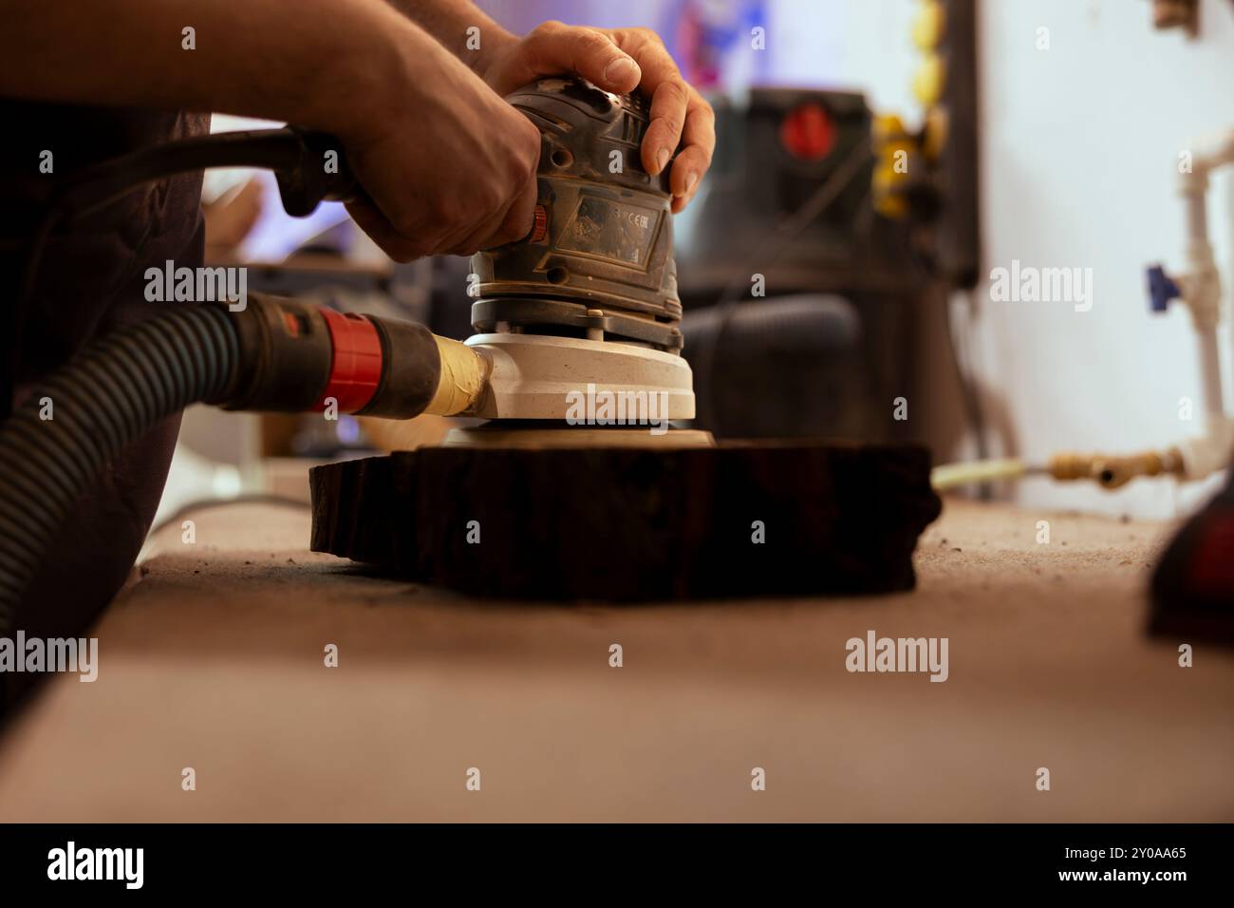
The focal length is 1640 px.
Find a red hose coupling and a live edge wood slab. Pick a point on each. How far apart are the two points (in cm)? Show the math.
Red hose coupling: at (352, 361), depth ≈ 85.7 cm
Live edge wood slab: at (636, 520), depth ≈ 80.0 cm
Difference in the image plane ≈ 16.9 cm
Depth difference = 85.7 − 80.0 = 5.7 cm
Distance = √(difference in the image plane² + depth difference²) = √(16.9² + 5.7²) = 17.8 cm
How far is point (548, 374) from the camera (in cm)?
99.5
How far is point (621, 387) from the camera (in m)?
1.02
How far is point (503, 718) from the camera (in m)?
0.66
